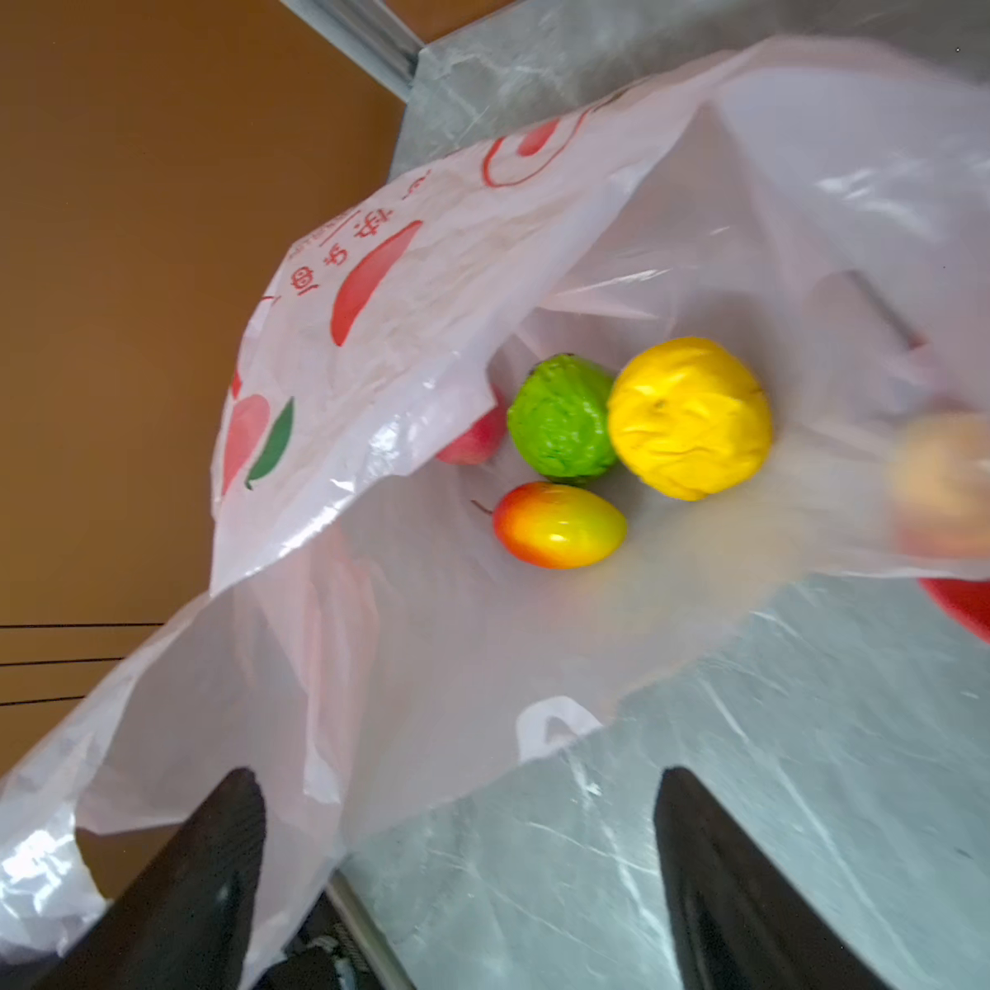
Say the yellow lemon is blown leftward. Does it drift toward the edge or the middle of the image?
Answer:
The middle.
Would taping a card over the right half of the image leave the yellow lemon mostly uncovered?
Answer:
No.
